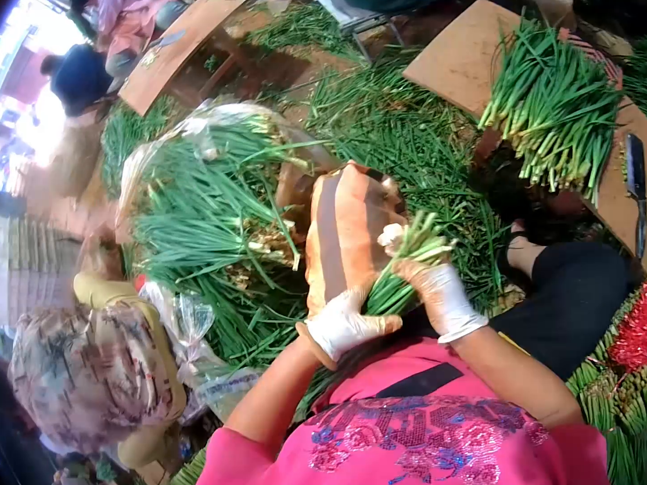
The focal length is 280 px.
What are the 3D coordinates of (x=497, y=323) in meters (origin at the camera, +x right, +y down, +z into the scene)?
(0.280, 0.134, 0.371)

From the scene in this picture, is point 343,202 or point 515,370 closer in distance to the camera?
point 515,370

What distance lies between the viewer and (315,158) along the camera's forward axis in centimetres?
54.5

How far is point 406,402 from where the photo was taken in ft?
0.736

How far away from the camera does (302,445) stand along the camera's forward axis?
20.2 centimetres

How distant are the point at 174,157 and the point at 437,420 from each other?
2.428 feet

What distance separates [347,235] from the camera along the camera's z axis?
0.396 metres

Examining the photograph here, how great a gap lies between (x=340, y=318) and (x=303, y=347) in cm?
5.7

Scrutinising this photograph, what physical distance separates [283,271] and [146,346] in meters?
0.485

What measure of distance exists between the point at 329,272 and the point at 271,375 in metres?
0.172

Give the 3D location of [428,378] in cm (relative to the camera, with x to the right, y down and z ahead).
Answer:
(11.7, 15.8, 27.3)

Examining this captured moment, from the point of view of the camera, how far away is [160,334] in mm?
699

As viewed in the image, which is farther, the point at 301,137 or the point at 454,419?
the point at 301,137

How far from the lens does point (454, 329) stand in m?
0.269

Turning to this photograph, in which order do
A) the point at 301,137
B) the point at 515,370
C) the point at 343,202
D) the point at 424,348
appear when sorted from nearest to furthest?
the point at 515,370
the point at 424,348
the point at 343,202
the point at 301,137

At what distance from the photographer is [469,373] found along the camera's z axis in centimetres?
27.8

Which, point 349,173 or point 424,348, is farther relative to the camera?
point 349,173

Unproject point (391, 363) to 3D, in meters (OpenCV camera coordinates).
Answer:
(0.084, 0.157, 0.323)

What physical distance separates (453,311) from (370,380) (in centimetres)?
13.8

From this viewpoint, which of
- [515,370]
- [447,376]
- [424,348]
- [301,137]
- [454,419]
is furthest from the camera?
[301,137]

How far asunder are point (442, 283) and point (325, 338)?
0.146 meters

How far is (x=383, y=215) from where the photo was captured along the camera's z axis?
406 mm

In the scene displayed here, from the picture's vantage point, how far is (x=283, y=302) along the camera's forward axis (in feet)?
1.951
